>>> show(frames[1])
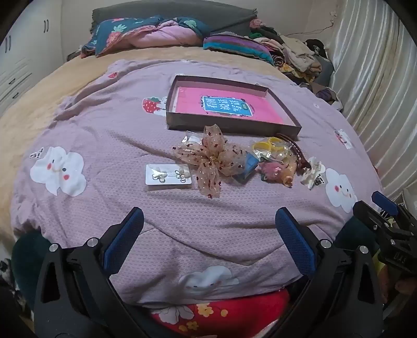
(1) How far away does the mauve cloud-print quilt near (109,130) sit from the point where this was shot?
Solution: I'd estimate 26.6 centimeters.
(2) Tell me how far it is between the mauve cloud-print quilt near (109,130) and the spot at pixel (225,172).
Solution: About 23.5 centimeters apart.
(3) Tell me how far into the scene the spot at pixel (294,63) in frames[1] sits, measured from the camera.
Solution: The camera is 134.0 centimeters from the spot at pixel (294,63) in frames[1].
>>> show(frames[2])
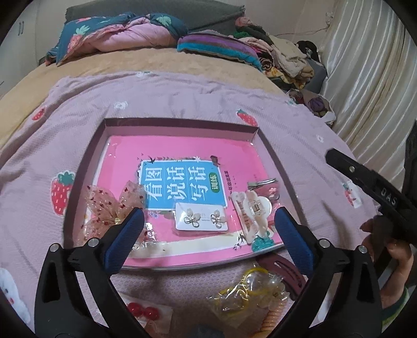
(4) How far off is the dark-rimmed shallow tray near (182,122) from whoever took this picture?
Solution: Around 27.4 centimeters.
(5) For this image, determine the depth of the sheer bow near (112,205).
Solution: Roughly 15.4 centimeters from the viewpoint.
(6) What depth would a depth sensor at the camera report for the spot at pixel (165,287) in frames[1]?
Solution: The spot at pixel (165,287) in frames[1] sits about 15.4 centimeters away.
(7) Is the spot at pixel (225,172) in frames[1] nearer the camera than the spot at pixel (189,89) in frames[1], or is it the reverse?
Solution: That's the spot at pixel (225,172) in frames[1].
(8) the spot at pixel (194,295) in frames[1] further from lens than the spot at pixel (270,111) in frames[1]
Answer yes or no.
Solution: No.
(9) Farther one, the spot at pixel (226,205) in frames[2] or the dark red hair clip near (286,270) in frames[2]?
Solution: That's the spot at pixel (226,205) in frames[2].
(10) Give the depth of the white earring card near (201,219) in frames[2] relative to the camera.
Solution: 18.6 centimeters from the camera.
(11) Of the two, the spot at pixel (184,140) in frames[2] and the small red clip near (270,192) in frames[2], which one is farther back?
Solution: The farther one is the spot at pixel (184,140) in frames[2].
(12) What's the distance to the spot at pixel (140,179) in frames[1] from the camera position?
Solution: Estimated at 21.6 centimeters.
